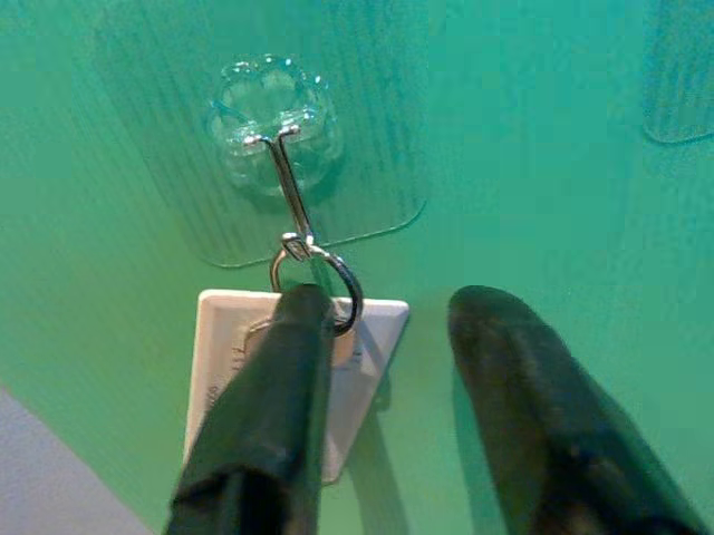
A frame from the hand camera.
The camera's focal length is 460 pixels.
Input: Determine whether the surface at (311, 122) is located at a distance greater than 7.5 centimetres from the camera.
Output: Yes.
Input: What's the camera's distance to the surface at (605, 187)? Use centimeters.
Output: 11.1 centimetres.
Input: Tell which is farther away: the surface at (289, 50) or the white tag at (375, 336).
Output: The white tag at (375, 336).
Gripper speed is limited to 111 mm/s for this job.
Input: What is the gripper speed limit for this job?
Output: 111 mm/s
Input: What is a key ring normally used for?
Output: keeping keys together
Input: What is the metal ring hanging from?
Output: a metal hook on a clear pad
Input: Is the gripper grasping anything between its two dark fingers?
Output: No, the fingers are apart with nothing gripped between them.
